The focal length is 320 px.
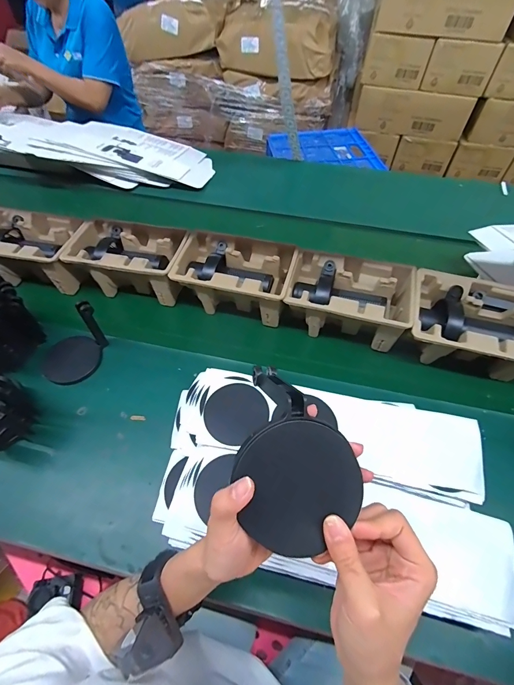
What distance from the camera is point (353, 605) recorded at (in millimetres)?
213

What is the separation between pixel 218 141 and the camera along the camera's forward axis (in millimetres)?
1840

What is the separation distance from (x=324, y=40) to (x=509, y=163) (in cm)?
104.8

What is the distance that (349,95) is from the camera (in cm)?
179.9

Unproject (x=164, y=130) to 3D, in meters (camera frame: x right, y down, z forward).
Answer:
(-0.525, -1.198, 1.833)

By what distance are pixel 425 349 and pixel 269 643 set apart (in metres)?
0.605

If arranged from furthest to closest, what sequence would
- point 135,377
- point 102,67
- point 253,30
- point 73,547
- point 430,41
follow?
point 253,30, point 430,41, point 102,67, point 135,377, point 73,547

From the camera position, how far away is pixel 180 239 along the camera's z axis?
2.222 feet

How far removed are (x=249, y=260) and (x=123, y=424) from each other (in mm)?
395

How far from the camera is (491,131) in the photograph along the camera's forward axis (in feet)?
4.914

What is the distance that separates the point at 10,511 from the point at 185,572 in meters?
0.367

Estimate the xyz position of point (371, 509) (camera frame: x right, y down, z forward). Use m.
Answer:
(0.089, 0.131, 0.254)

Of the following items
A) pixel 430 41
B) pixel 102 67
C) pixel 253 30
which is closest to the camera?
pixel 102 67

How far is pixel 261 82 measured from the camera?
163.4cm

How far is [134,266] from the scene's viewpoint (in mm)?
624

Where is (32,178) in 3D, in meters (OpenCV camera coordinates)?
(-0.744, -0.545, 1.073)

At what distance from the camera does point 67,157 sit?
0.968 m

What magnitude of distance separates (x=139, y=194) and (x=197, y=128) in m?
1.108

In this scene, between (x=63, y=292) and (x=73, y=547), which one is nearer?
(x=73, y=547)

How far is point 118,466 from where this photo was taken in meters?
0.498

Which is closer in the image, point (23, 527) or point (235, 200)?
point (23, 527)

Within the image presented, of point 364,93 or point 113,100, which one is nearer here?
point 113,100

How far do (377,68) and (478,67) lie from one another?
40.3 cm
